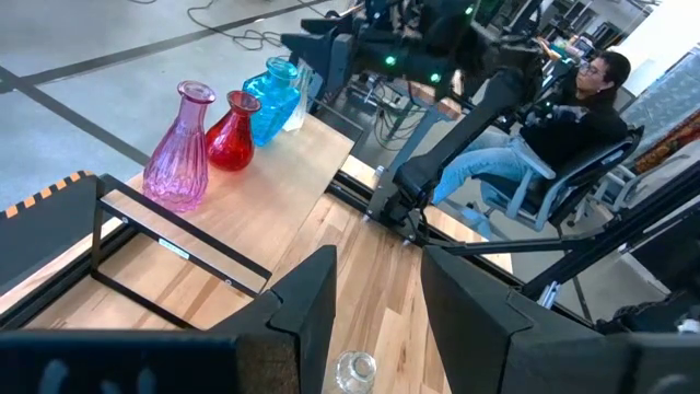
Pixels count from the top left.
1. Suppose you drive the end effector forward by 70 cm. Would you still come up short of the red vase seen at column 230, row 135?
no
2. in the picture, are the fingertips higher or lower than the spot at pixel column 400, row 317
higher
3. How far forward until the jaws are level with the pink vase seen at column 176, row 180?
27.7 cm
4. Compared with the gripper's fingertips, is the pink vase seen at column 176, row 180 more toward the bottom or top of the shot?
top
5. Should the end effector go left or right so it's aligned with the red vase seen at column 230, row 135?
left
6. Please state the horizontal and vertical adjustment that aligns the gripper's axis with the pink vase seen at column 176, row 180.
20.5 cm left, 5.7 cm down
